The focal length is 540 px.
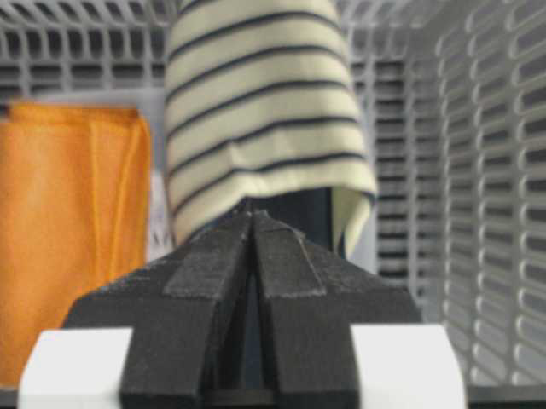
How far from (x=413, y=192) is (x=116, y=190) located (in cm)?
22.5

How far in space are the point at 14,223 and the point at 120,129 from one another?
0.262 feet

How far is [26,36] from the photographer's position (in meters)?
0.379

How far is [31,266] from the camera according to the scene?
30.8 cm

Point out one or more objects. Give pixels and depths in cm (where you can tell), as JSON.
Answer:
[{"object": "slipper", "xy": [255, 101]}, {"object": "folded orange cloth", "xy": [69, 239], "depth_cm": 31.0}]

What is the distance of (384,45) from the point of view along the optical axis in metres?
0.399

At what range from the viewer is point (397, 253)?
1.371 ft

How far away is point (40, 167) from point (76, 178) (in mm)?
20

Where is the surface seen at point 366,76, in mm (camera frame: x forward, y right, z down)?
(404, 77, -93)

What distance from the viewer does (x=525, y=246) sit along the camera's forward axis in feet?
1.040

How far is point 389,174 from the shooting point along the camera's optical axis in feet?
1.376

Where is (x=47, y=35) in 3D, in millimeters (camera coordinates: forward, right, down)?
(376, -150, -116)

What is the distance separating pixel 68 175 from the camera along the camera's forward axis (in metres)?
0.311

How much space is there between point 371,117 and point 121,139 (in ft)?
0.627

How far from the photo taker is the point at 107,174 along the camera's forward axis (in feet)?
1.028
